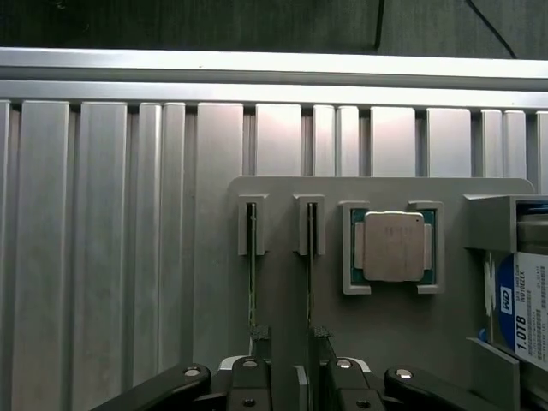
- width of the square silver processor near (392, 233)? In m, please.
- About 0.039 metres across.
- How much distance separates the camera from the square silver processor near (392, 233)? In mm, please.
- Maybe 208 millimetres.
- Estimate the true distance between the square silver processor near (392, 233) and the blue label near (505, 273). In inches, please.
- It's about 2.7 inches.
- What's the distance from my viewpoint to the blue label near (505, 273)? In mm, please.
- Maybe 198 millimetres.
